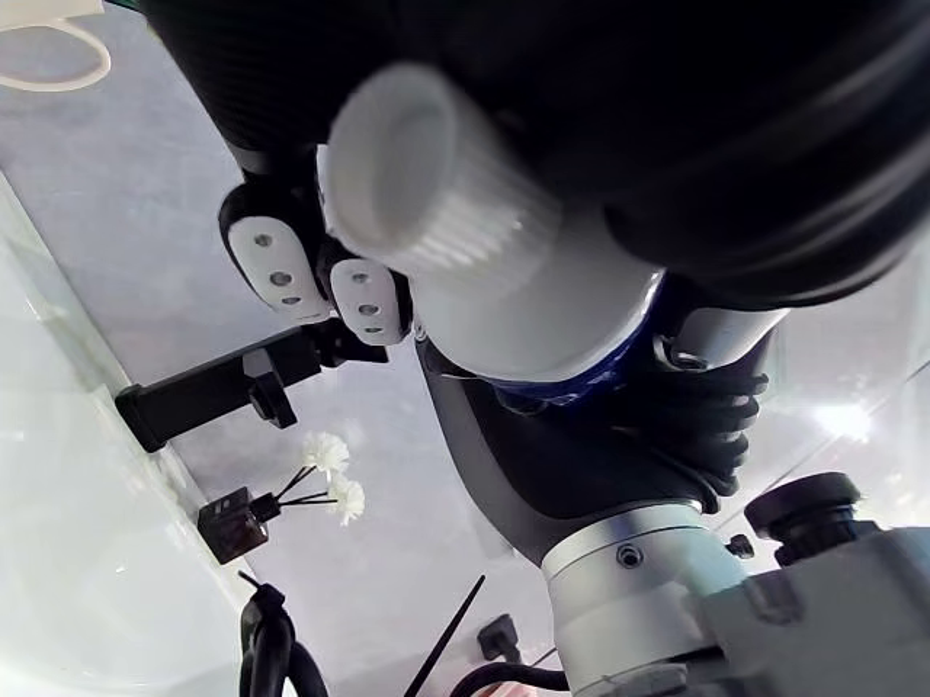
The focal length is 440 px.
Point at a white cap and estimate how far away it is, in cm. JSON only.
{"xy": [435, 174], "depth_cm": 5.7}
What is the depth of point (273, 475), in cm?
45.5
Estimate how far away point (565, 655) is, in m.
0.112
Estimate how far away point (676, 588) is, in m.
0.109
